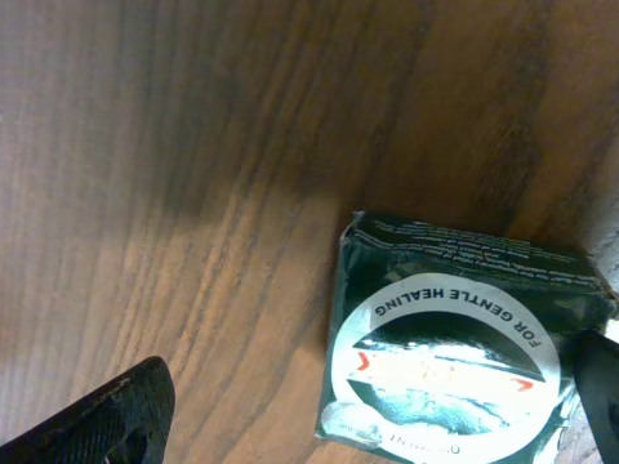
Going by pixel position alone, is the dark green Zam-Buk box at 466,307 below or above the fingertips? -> above
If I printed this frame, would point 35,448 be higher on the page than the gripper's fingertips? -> no
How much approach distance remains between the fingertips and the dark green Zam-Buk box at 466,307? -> 8 mm
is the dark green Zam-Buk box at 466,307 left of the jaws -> no
